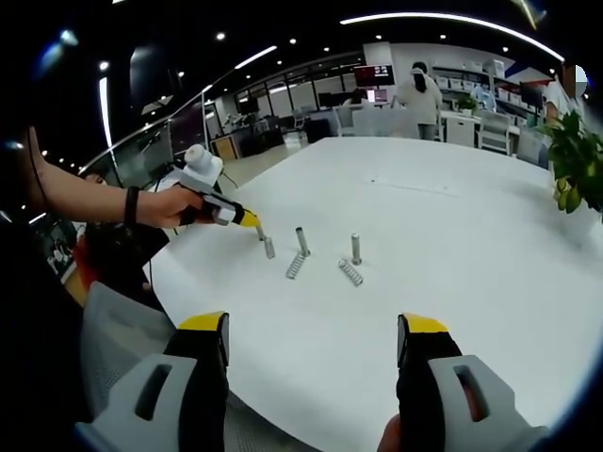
<question>Check whether point (399, 113) lies at a greater depth than point (385, 210). True or false?</question>
<answer>true</answer>
<question>In this picture, how far from the camera is point (463, 245)?</question>
<answer>roughly 0.287 meters</answer>
<question>What's the distance to point (256, 134) from the camera position?</question>
<answer>roughly 4.706 meters</answer>
<question>What's the range from the camera to point (349, 197)?</question>
<answer>roughly 0.500 meters</answer>
<question>Find the depth of point (284, 115).</question>
<answer>roughly 5.213 meters</answer>
<question>Tell me the distance between the camera and point (349, 306).</question>
<answer>roughly 0.259 meters</answer>
